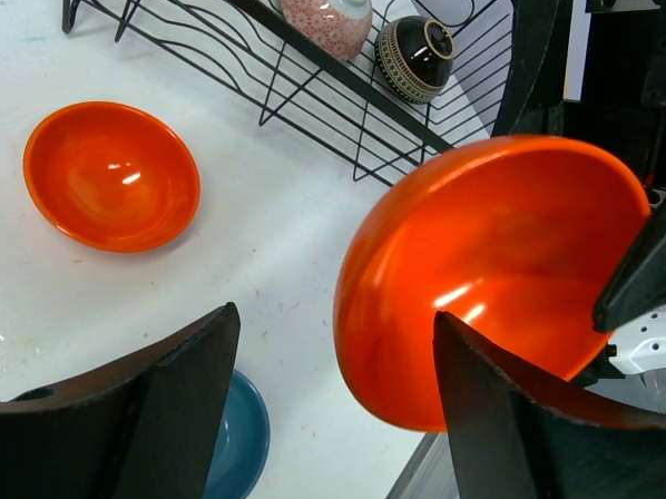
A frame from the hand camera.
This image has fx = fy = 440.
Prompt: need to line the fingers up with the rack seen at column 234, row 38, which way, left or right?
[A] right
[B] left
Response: [B] left

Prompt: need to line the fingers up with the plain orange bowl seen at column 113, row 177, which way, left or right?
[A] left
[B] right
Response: [A] left

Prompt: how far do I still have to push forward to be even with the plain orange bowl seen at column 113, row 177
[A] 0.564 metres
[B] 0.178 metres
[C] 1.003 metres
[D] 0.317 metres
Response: [B] 0.178 metres

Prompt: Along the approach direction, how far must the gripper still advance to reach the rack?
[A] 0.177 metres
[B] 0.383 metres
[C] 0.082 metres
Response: [B] 0.383 metres

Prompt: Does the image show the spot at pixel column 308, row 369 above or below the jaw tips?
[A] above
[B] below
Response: [B] below

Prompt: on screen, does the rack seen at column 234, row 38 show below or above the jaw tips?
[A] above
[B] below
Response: [A] above

